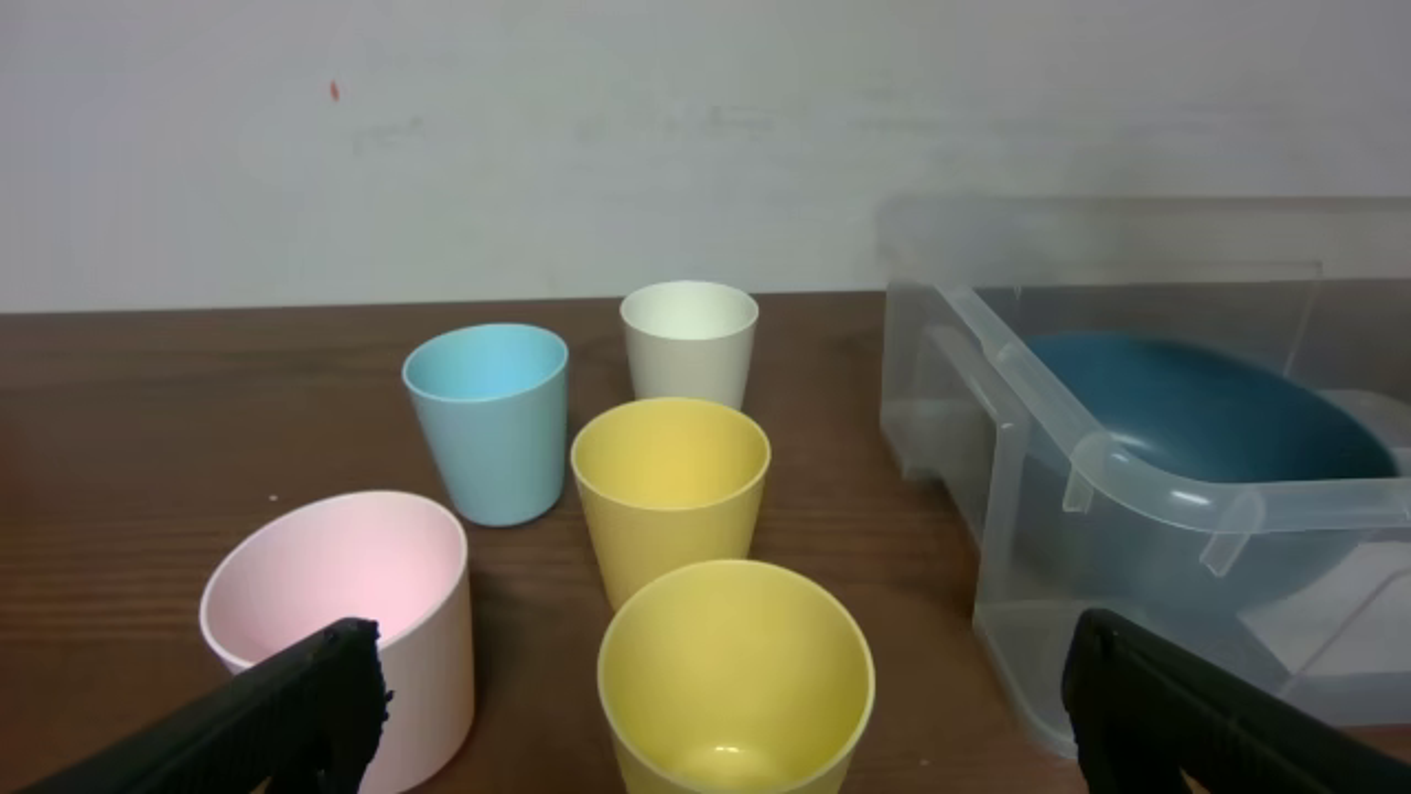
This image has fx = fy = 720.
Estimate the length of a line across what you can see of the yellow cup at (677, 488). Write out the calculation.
Real size: about 7.3 cm
Opposite edges: (587, 515), (769, 462)
Size in the image = sqrt((769 - 587)^2 + (515 - 462)^2) = 190 px
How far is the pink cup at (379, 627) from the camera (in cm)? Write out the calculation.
Real size: about 9.6 cm
Opposite edges: (268, 525), (472, 713)
Size in the image = sqrt((472 - 268)^2 + (713 - 525)^2) = 277 px
Depth = focal length * real size / size in the image = 720 * 9.6 / 277 = 25.0 cm
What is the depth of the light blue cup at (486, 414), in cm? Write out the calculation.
Real size: about 9.9 cm
Opposite edges: (486, 325), (486, 523)
Size in the image = 523 - 325 = 198 px
Depth = focal length * real size / size in the image = 720 * 9.9 / 198 = 36.0 cm
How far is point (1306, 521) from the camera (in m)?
0.178
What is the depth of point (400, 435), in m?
0.426
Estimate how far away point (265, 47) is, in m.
0.483
